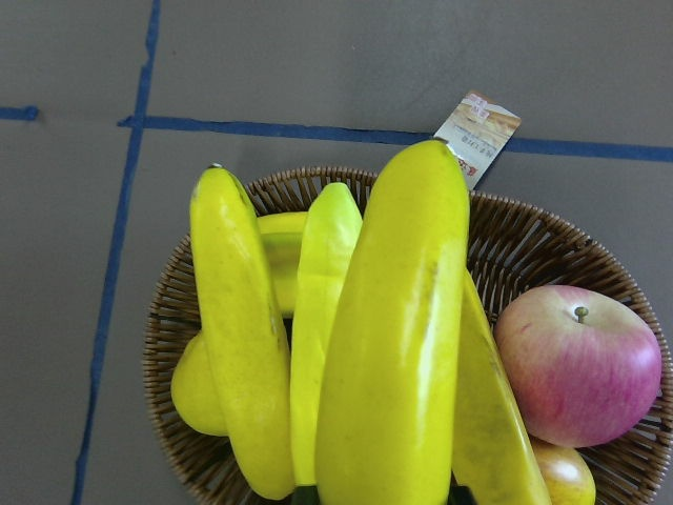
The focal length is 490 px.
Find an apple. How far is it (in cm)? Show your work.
Pixel: (579, 364)
Endpoints: (556, 286), (611, 439)
Size in the image = √((611 − 556)² + (439 − 286)²) = 163 px
Physical size ≈ 8.3 cm
Depth = focal length × physical size / size in the image = 490 × 8.3 / 163 = 25.0 cm
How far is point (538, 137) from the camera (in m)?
0.35
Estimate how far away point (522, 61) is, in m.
0.36
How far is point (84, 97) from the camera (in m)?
0.43
